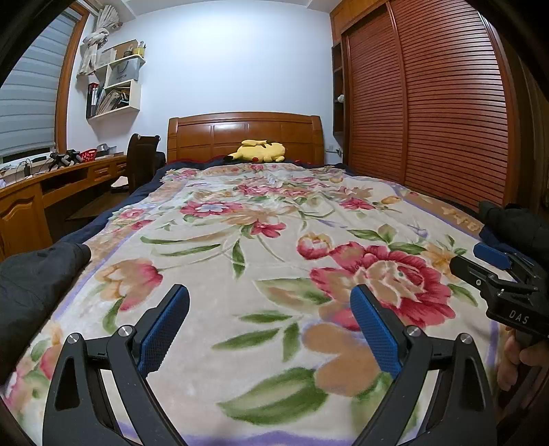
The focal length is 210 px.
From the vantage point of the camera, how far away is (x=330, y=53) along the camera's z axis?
1.586 metres

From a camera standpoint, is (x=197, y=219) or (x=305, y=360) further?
(x=197, y=219)

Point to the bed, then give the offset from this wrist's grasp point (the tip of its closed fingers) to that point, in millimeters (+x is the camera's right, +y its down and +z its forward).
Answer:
[240, 240], offset (-65, -13, 336)

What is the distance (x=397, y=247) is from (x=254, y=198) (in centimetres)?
55.0

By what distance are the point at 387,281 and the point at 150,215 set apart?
2.262ft

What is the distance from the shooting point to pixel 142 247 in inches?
16.37

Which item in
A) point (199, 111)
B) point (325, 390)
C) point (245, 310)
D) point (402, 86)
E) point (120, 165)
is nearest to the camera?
point (325, 390)

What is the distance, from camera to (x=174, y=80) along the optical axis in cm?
148.0

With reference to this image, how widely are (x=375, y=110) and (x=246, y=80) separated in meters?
1.195

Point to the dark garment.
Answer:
(37, 274)

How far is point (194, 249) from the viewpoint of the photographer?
417 mm

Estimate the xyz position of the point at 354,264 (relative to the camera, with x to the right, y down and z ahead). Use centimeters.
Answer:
(16.0, 6.5, 37.4)

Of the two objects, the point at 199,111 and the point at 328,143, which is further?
the point at 328,143

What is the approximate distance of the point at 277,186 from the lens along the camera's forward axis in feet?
3.358

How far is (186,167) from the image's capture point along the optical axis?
4.964ft

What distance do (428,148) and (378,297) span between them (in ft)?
3.191

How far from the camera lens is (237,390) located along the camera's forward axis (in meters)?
0.152

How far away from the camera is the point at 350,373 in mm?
162

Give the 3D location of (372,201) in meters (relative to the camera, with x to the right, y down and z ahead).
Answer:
(0.405, -0.114, 0.768)
